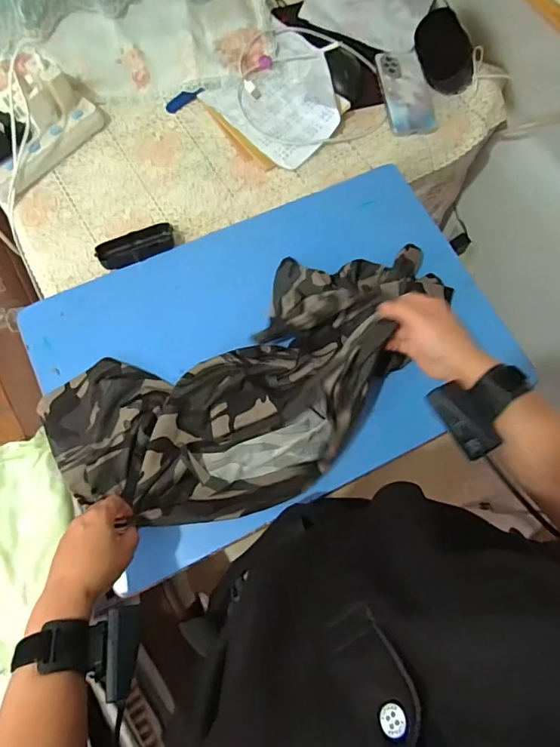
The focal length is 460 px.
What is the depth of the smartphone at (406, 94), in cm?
77.1
